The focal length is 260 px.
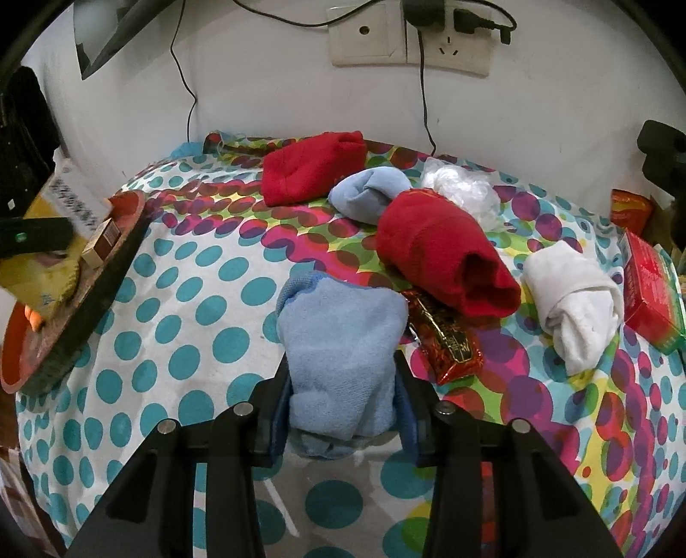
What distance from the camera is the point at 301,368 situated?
3.70 inches

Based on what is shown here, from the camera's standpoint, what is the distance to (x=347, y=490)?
0.298 feet

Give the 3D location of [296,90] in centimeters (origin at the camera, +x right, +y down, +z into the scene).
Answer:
(-5.7, -25.3, 25.9)

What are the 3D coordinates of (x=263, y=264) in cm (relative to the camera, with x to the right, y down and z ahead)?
(-5.7, -2.0, 18.5)

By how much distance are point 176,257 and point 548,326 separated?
0.939 feet

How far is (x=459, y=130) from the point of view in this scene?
230 millimetres

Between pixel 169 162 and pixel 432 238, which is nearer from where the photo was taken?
pixel 432 238

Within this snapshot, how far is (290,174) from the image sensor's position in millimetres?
220

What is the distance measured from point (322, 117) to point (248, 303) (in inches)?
10.13

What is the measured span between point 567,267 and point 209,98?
1.589 ft

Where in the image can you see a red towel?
[446, 253]

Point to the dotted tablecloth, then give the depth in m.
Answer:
[206, 309], 0.163 m

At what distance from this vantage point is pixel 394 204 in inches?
5.88

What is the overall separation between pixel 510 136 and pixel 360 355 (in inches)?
11.10

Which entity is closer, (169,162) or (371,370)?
(371,370)

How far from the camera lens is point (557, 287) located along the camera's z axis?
10.7 centimetres

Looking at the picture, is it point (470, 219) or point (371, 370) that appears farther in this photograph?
point (470, 219)

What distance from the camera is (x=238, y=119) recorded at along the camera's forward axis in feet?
1.04

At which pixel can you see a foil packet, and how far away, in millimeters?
(446,339), 112 millimeters

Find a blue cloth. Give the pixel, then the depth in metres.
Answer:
(341, 344), 0.098 metres

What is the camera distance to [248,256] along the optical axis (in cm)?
19.2
